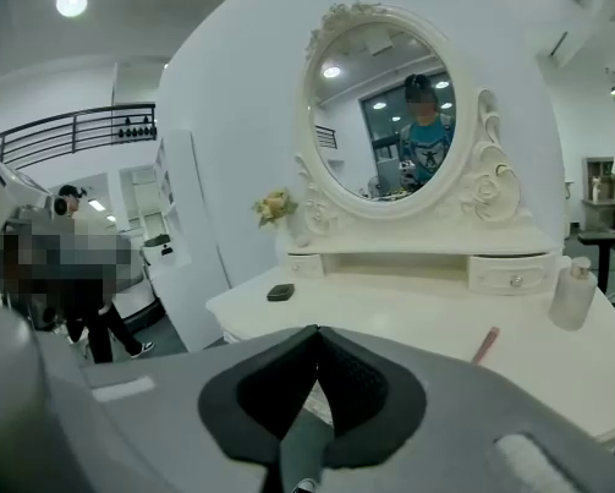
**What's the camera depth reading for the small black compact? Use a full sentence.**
The picture puts the small black compact at a depth of 0.490 m.

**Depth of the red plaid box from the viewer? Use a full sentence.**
I don't see a red plaid box.

